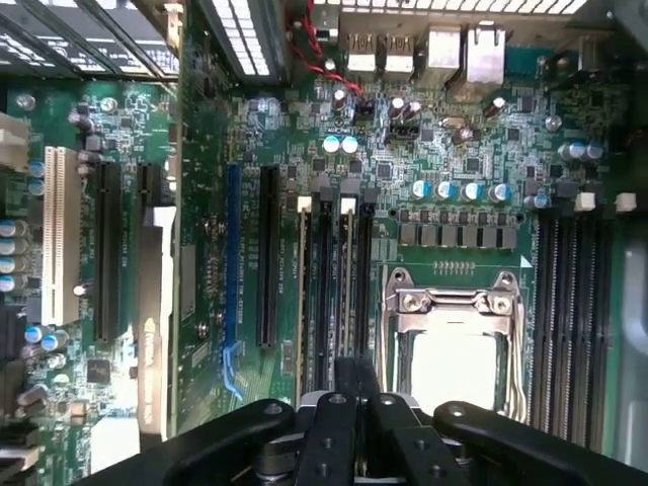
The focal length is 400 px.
**Question:** please estimate depth for point 128,351
**Answer:** 0.205 m

**Question:** How far away does point 191,61 sit from the point where this was shot?
**Answer:** 0.140 m

**Question:** Looking at this photo, what's the depth of point 302,64?
**Answer:** 0.196 m

**Question:** Which is at a greater distance from the camera, point 378,155 or point 270,30?
**Answer:** Point 378,155

**Question:** Determine whether point 577,272 is located at a distance greater than 0.11 m from the camera. Reply YES or NO.
**Answer:** YES

**Question:** Checking: how far is point 396,59 from my camera right now?
**Answer:** 0.187 m

**Question:** Now find how far point 270,30 is from point 378,155.
**Answer:** 0.080 m

